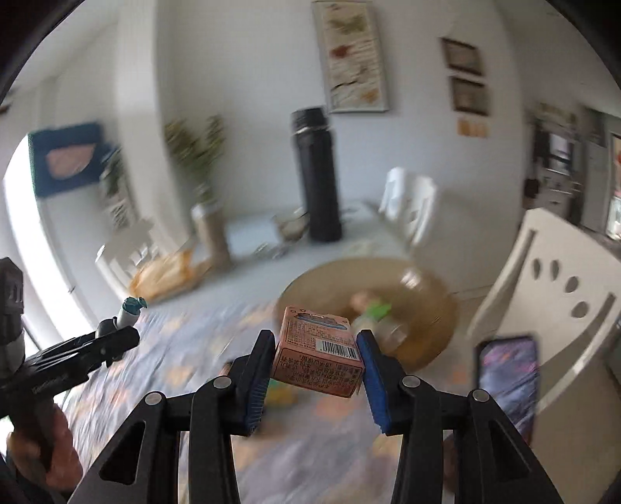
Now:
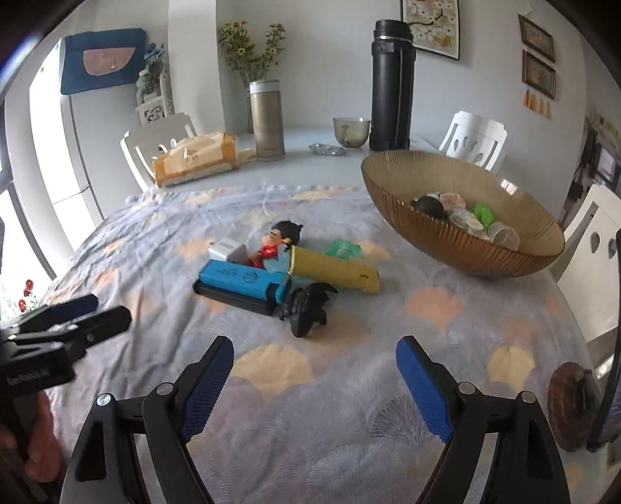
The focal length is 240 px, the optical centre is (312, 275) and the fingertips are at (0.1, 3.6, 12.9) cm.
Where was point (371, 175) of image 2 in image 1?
[287, 306]
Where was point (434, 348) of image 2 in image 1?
[329, 436]
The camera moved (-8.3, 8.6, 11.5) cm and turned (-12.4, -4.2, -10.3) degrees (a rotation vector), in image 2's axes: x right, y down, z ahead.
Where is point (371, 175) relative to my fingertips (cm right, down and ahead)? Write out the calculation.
Same point in image 1: (287, 306)
Lens distortion: too large to triangulate
Estimated depth ≈ 26.3 cm
Right of the camera ≈ 7.0 cm
Down from the camera ≈ -12.0 cm
From the fingertips = (right, down, depth) - fingertips = (7.0, -12.0, 26.3) - (0.1, 3.6, 12.9) = (6.9, -15.6, 13.4) cm
Between the fingers? no
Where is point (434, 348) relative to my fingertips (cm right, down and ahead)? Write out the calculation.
Same point in image 1: (329, 436)
Lens distortion: too large to triangulate
Estimated depth ≈ 15.8 cm
Right of the camera ≈ 9.2 cm
Down from the camera ≈ 5.5 cm
From the fingertips = (right, down, depth) - fingertips = (9.2, 5.5, 15.8) - (0.1, 3.6, 12.9) = (9.1, 1.9, 2.9) cm
Between the fingers? no
